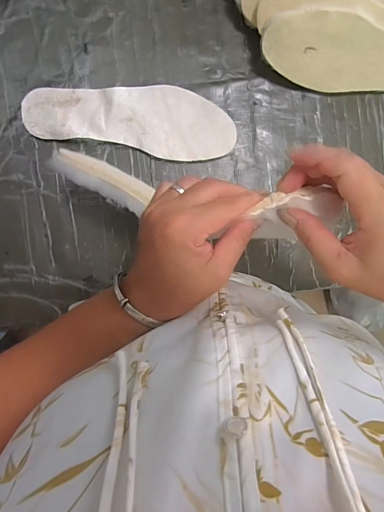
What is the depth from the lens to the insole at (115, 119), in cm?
48.7
